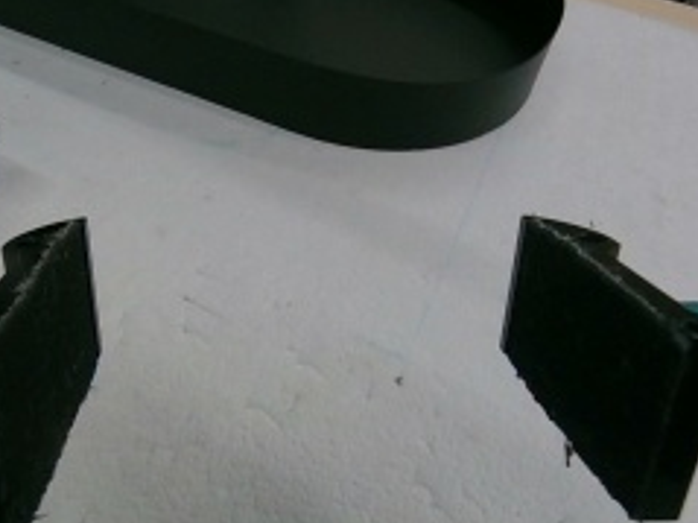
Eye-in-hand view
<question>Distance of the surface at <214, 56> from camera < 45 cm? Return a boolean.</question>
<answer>True</answer>
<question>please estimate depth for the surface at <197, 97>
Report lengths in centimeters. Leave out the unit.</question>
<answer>24.5</answer>
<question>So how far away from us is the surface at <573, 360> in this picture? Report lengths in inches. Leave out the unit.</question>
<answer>3.9</answer>
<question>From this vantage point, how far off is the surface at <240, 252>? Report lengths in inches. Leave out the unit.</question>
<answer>7.8</answer>
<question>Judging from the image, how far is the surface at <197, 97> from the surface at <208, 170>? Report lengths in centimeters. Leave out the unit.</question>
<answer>4.3</answer>
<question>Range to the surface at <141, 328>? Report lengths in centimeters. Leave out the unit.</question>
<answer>17.2</answer>
